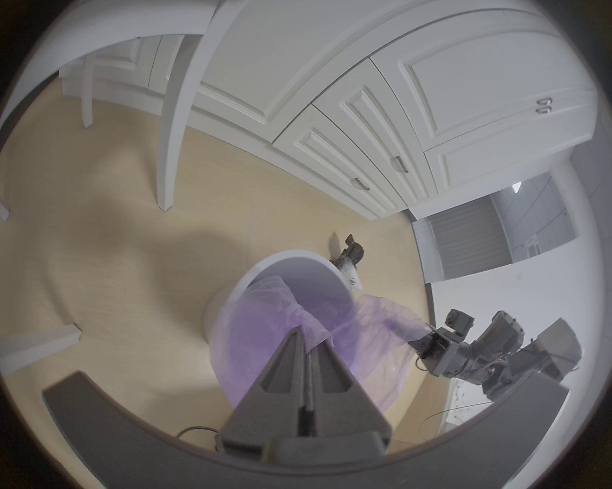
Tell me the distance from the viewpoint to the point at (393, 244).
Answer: 50.9 inches
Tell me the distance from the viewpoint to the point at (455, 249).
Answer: 166.0 inches
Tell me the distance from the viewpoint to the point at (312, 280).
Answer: 11.0 inches
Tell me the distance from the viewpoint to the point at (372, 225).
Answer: 41.7 inches
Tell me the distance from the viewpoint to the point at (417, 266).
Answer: 73.0 inches
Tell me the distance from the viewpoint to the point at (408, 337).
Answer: 7.5 inches
